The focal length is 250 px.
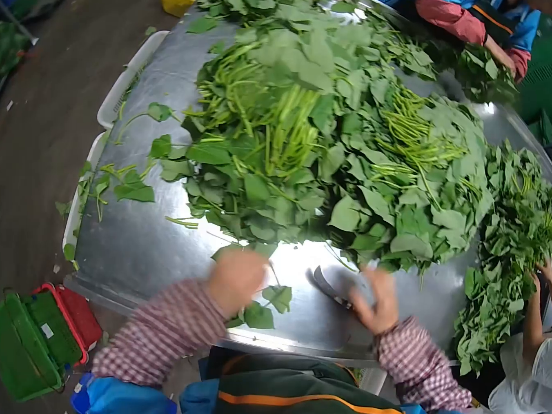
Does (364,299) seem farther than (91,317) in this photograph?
No

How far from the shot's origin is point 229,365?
1.420 ft

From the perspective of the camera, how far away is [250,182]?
1.241 ft

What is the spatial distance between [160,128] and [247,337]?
0.49 m

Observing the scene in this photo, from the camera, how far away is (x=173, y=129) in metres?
0.49

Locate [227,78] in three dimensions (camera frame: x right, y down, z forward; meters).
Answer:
(-0.079, -0.207, 0.359)

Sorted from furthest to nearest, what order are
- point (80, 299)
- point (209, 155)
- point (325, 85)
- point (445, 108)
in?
point (80, 299) > point (445, 108) > point (209, 155) > point (325, 85)

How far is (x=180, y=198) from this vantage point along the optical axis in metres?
0.47

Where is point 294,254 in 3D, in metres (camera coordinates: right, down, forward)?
(0.038, 0.096, 0.508)

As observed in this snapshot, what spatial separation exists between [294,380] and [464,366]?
0.64 metres

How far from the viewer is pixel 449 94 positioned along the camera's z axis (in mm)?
626

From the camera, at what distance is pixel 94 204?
0.44 metres

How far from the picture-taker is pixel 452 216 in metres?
0.38

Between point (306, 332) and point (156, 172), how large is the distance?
1.520 feet

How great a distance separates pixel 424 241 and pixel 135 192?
56.5 cm

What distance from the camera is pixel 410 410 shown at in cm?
20.8

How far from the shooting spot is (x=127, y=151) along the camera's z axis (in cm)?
46.5

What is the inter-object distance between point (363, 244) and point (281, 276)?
7.06 inches

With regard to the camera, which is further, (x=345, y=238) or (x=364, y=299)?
(x=345, y=238)

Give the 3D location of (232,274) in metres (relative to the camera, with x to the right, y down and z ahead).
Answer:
(-0.063, 0.096, 0.347)

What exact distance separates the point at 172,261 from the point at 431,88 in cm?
85.7

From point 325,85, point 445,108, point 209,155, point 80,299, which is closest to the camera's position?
point 325,85
